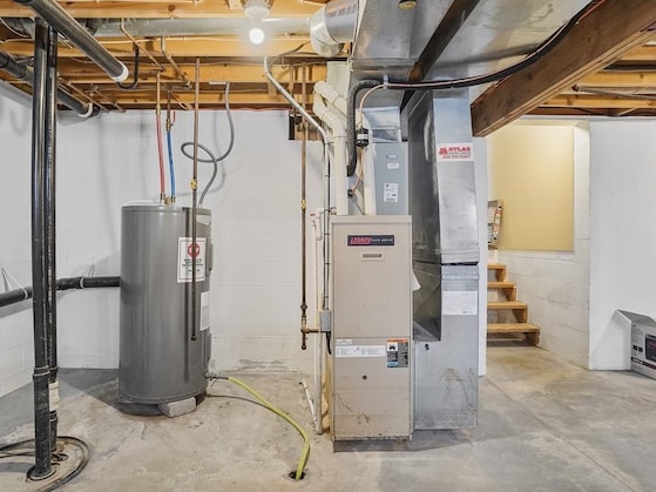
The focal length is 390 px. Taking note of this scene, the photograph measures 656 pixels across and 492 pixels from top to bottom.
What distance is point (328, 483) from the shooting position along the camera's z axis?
1.89 meters

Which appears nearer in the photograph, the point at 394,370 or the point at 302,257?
the point at 394,370

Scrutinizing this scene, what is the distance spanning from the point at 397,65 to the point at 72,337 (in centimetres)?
342

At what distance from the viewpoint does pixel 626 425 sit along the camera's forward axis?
256 centimetres

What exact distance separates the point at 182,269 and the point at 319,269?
921 millimetres

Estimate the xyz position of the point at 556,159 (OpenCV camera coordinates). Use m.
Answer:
(2.46, -0.94, 4.35)

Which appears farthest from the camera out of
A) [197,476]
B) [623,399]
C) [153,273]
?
[623,399]

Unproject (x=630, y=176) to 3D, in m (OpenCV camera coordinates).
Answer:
(2.79, -0.64, 3.76)

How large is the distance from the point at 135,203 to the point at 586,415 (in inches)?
140

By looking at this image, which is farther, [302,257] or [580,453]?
[302,257]

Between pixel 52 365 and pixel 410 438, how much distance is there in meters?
1.93

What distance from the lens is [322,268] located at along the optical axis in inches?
99.0

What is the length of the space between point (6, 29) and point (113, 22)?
33.0 inches

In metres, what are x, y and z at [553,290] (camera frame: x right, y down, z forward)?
(2.37, 0.47, 4.25)

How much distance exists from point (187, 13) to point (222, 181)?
1523mm

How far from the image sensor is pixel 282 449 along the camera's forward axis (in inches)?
85.6

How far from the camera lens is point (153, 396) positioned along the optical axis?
98.2 inches

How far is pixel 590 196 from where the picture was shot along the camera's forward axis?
3.74 meters

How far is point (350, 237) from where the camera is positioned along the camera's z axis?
2192 mm

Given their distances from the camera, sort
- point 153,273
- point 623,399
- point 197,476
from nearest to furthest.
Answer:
point 197,476 → point 153,273 → point 623,399

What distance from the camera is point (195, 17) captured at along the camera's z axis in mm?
2150

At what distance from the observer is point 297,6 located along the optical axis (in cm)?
216

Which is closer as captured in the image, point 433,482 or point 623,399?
point 433,482
